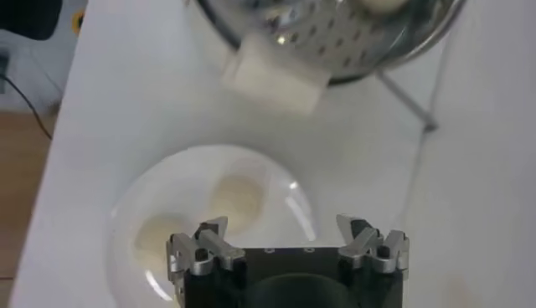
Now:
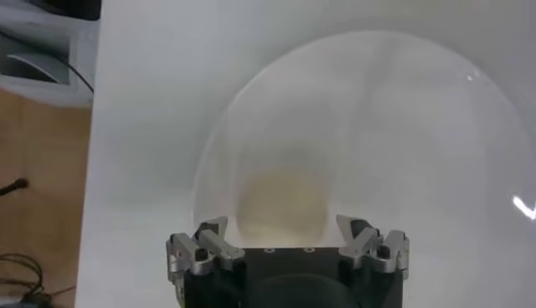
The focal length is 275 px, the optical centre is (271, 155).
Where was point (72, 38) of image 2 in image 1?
[12, 54]
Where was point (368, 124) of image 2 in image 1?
[222, 193]
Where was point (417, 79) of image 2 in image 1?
[253, 171]
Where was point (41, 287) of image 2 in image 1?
out of view
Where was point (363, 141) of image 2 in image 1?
[218, 203]
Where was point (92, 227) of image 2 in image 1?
[32, 241]
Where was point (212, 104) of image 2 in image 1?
[127, 172]
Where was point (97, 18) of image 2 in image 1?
[47, 38]
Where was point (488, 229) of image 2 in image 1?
hidden
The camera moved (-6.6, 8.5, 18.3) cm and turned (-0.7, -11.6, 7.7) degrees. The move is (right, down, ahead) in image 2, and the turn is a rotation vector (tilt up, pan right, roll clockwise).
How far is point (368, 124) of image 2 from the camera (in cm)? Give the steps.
Same point in image 1: (222, 193)
Lens distortion: small
Without the rotation = (222, 193) rotated by (0.7, 11.6, -7.7) degrees = (283, 192)
Shift in x = 283 - 368 = -85 px
Pixels from centre = 283 - 271 = 12 px
Depth = (focal length · move right - pixels from centre · move ahead) / shift = (275 · (-6.6) - 12 · 18.3) / (-85) = (-1815 - 219.6) / (-85) = -2034.6 / (-85) = 23.9 cm
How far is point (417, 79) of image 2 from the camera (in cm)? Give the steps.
Same point in image 1: (253, 171)
Lens distortion: small
Without the rotation = (253, 171) rotated by (0.7, 11.6, -7.7) degrees = (311, 166)
Shift in x = 311 - 417 = -106 px
Pixels from centre = 311 - 271 = 40 px
Depth = (focal length · move right - pixels from centre · move ahead) / shift = (275 · (-6.6) - 40 · 18.3) / (-106) = (-1815 - 732) / (-106) = -2547 / (-106) = 24.0 cm
